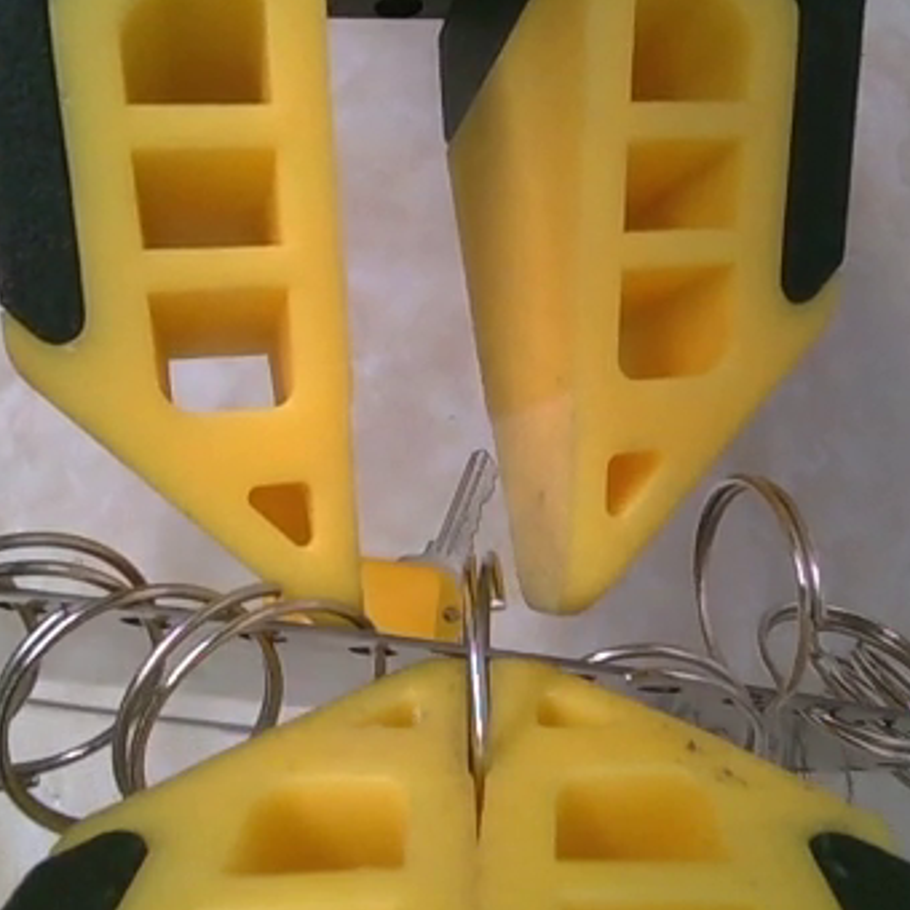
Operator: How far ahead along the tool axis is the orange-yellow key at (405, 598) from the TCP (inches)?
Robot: 4.9in.
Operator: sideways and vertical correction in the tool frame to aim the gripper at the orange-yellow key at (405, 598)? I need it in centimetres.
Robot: 1.7cm left / 9.3cm down.
